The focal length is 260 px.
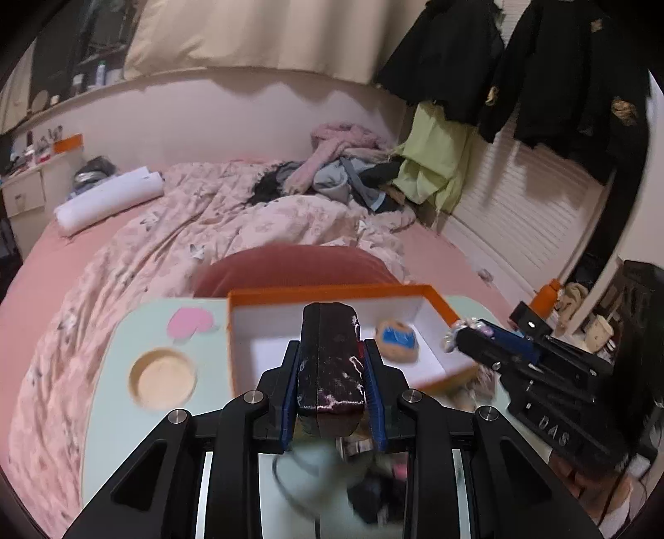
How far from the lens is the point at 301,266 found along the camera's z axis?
38.5 centimetres

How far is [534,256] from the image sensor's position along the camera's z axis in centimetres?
70.9

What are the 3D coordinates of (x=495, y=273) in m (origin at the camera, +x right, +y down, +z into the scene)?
(0.657, -0.014, 0.880)

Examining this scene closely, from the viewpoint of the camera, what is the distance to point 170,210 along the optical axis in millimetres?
683

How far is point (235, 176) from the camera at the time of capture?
1.027 m

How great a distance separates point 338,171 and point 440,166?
44.6 cm

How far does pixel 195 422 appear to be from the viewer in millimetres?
62

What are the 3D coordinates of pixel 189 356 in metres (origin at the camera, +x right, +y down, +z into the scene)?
(-0.157, 0.087, 0.239)

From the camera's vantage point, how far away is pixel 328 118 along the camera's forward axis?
1.206 meters

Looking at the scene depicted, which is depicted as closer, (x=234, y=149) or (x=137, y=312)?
(x=137, y=312)

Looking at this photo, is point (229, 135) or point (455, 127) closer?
point (455, 127)

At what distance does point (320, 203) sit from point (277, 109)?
0.858 meters

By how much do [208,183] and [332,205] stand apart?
596mm

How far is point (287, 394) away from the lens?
7.8 cm

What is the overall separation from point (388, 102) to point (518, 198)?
942 millimetres

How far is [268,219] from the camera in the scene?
594 mm

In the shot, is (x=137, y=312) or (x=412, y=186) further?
(x=412, y=186)

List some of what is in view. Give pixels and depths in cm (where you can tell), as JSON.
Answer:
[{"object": "pink floral quilt", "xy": [199, 224], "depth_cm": 70.9}, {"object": "round wooden cup hollow", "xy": [162, 379], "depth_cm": 21.1}, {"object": "orange box", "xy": [332, 292], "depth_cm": 27.9}, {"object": "mint-green bench", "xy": [120, 373]}, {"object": "dark pouch", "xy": [330, 365], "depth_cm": 9.5}]
